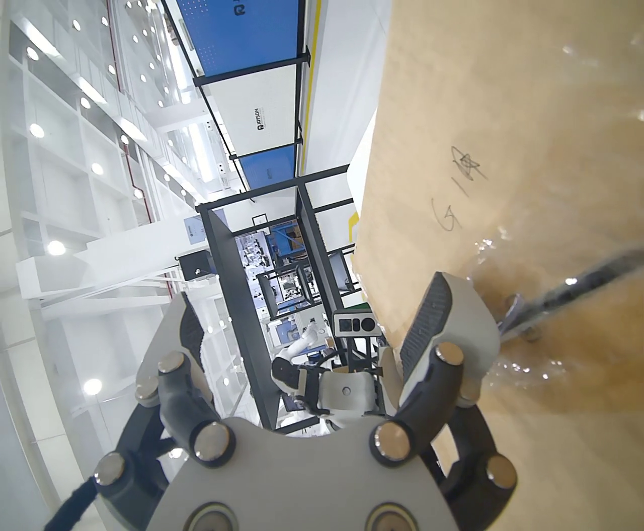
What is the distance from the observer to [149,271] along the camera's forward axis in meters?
3.356

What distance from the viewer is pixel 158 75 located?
4608 millimetres

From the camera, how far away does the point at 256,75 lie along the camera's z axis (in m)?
2.398

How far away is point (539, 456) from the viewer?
0.272 feet

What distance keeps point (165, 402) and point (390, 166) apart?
137 millimetres

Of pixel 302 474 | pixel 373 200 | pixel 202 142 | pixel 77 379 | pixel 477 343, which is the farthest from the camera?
pixel 202 142

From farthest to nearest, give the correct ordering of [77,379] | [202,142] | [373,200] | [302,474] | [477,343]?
[202,142], [77,379], [373,200], [477,343], [302,474]

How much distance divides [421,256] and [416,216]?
0.84 inches

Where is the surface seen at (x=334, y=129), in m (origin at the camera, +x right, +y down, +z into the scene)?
(0.162, -1.376, 2.395)

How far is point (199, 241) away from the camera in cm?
351.2

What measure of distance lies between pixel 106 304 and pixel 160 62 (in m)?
4.891

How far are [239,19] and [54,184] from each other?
3.103 meters

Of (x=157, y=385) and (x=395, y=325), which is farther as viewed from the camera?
(x=395, y=325)

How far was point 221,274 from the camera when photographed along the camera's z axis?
779mm

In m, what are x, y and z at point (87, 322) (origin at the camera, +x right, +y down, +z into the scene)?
(-2.990, 0.707, 2.996)

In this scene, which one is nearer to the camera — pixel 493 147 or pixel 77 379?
pixel 493 147

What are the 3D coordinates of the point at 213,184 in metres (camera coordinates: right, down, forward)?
(-2.408, -1.861, 5.432)

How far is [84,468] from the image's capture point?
2289 mm

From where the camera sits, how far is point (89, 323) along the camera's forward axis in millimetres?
3029

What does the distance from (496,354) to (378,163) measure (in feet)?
0.362

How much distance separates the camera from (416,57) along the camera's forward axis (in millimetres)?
83

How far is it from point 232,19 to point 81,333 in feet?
12.365

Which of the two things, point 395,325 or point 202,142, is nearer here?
point 395,325
